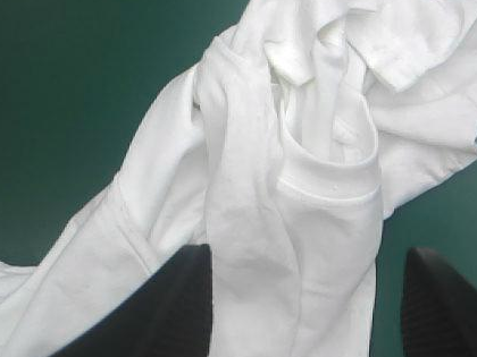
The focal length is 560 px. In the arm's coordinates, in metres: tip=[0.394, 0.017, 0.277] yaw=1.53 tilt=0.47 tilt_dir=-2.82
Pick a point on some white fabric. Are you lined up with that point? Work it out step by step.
White fabric: at (339, 103)
Where the gripper would land: (362, 222)
Gap right in the image: about -0.012 m
Gap up in the image: about 0.065 m
Image right, in the arm's axes = (cos(yaw), sin(yaw)) = (cos(1.53), sin(1.53)) = (0.041, 0.999)
Image up, in the arm's axes = (-sin(yaw), cos(yaw)) = (-0.999, 0.041)
Move = gap right * image right + gap up * image up = -0.012 * (0.041, 0.999) + 0.065 * (-0.999, 0.041) = (-0.065, -0.009) m
New position = tip + move = (0.394, 0.017) + (-0.065, -0.009) = (0.329, 0.008) m
Length of the move = sqrt((-0.065)^2 + (-0.009)^2) = 0.066 m
Lined up (within 0.02 m)? 0.066 >= 0.02, so no
